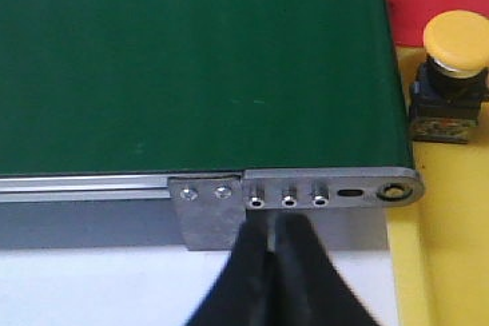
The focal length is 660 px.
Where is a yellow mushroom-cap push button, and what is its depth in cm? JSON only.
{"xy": [449, 91], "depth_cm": 34.3}
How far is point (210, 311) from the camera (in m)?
0.082
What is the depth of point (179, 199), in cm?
30.3
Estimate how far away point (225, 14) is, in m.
0.352
